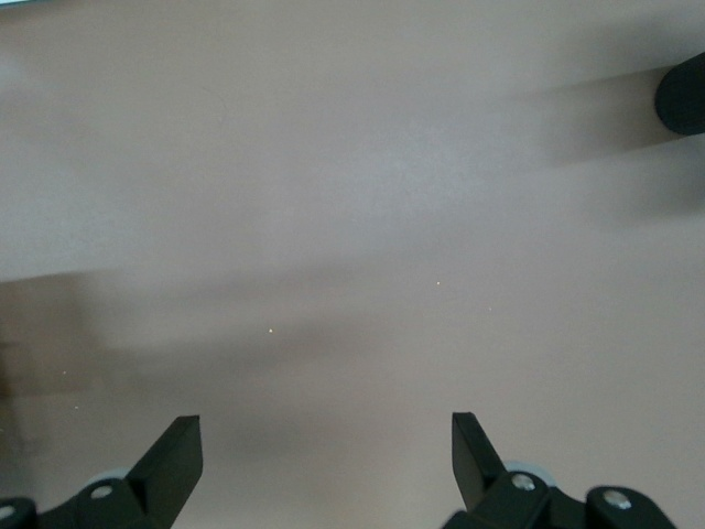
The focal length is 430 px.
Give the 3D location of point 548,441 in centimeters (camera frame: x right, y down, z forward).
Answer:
(28.2, 25.6, 61.9)

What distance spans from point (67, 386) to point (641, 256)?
0.841 m

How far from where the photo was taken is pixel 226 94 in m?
0.567

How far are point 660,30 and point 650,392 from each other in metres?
0.493

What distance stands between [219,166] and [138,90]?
0.483ft

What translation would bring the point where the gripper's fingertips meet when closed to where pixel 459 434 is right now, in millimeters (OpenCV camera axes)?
(50, 3, -5)

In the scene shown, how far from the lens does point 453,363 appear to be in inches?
23.88

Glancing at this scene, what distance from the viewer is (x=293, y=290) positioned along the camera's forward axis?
598 millimetres

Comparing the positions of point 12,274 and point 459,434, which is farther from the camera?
point 12,274

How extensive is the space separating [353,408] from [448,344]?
16.6cm

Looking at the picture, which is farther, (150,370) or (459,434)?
(150,370)

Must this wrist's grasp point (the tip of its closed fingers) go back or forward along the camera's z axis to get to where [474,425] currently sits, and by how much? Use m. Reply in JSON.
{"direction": "back", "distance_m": 0.025}

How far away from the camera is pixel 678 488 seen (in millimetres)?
625

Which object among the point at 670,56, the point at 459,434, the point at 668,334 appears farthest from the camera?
the point at 668,334

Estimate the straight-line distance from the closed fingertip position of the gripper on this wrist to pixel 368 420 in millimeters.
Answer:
485

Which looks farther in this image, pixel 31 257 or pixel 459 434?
pixel 31 257

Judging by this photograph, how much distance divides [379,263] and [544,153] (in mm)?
267

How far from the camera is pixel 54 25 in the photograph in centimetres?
55.9

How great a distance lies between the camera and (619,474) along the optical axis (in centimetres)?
62.4

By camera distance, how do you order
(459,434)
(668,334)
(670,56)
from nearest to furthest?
1. (459,434)
2. (670,56)
3. (668,334)

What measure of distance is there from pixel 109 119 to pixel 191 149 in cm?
11.7

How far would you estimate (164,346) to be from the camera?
0.611 m

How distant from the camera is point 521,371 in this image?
60.7 centimetres

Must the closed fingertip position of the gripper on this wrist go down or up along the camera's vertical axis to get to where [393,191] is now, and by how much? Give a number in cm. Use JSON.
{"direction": "up", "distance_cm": 16.1}

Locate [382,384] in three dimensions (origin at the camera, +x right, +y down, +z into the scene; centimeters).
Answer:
(3.9, 16.9, 61.2)

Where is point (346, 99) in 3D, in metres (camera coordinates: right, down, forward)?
(-0.012, -0.221, 0.565)

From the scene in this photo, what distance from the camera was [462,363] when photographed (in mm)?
606
